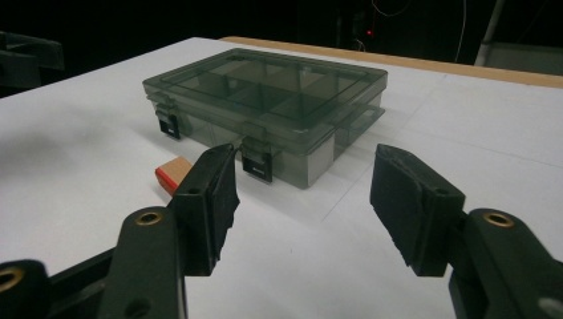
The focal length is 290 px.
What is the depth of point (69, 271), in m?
0.063
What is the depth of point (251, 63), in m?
0.323
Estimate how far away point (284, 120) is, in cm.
19.1
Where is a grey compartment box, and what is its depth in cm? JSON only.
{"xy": [288, 106], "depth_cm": 23.2}
